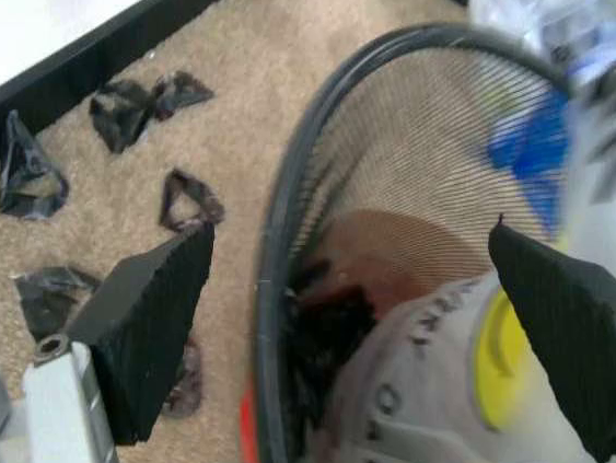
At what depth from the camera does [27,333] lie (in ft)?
0.982

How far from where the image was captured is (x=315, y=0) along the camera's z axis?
0.562 meters

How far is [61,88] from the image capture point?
35.6 centimetres

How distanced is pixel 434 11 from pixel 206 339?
58.6cm

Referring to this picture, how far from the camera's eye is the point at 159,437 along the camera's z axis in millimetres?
303

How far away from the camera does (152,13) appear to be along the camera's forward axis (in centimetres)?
40.7

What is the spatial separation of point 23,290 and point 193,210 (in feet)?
0.495

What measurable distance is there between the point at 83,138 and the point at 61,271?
0.361 ft

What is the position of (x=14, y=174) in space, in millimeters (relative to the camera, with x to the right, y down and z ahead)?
(-264, -38, 327)

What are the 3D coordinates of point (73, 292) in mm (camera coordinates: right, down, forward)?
(-206, 41, 318)

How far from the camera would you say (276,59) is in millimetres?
493

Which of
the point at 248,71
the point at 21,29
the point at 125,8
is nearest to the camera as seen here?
the point at 21,29

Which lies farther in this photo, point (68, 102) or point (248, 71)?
point (248, 71)

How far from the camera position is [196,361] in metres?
0.333

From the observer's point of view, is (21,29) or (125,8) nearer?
(21,29)

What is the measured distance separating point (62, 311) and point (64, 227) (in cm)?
6.3

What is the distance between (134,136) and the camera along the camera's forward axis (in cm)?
38.8

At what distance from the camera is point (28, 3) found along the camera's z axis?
0.298 m

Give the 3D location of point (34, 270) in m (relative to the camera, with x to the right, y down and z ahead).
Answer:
(-0.238, 0.026, 0.316)

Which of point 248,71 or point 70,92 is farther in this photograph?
point 248,71

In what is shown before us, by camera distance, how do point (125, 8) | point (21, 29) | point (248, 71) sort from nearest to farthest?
point (21, 29) → point (125, 8) → point (248, 71)

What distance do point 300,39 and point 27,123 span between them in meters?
0.338

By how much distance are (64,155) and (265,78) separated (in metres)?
0.240
